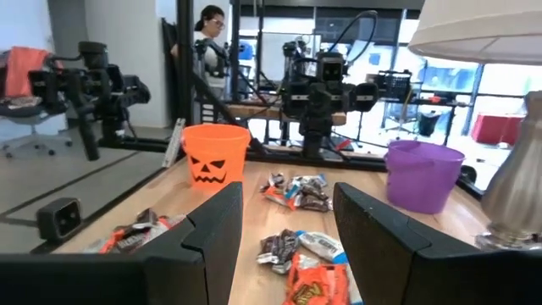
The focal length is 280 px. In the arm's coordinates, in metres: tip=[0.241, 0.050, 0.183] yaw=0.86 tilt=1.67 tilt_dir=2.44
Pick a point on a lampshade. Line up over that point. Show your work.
Lampshade: pixel (480, 30)
Spot straight below the gripper: below the picture
Gap right in the picture ≈ 0.135 m
Gap up in the picture ≈ 0.112 m
Picture right, in the arm's axes = (cos(yaw), sin(yaw)) = (cos(0.86), sin(0.86)) = (0.652, 0.758)
Picture up, in the arm's axes = (-sin(yaw), cos(yaw)) = (-0.758, 0.652)
Move = gap right × picture right + gap up × picture up = 0.135 × (0.652, 0.758) + 0.112 × (-0.758, 0.652) = (0.003, 0.175) m
Target = tip + move = (0.241, 0.050) + (0.003, 0.175) = (0.244, 0.225) m
Distance to move = √(0.003² + 0.175²) = 0.175 m
Lined up already (within 0.02 m)? 0.175 ≥ 0.02, so no
